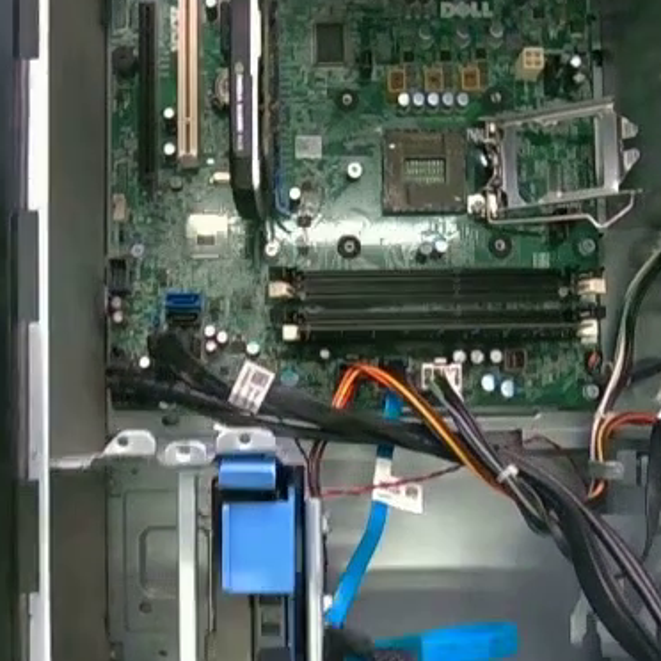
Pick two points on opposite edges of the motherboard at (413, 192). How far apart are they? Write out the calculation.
Actual span ≈ 23.0 cm
Endpoints: (112, 192), (583, 192)
Span in the image = 583 - 112 = 471 px
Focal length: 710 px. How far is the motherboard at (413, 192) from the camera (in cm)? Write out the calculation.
Distance from the camera = focal length × actual span / span in the image = 710 × 23.0 / 471 = 34.7 cm
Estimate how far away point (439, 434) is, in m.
0.298
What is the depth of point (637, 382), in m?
0.358
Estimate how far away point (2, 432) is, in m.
0.193
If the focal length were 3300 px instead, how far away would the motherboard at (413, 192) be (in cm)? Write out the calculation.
Distance from the camera = focal length × actual span / span in the image = 3300 × 23.0 / 471 = 161.1 cm
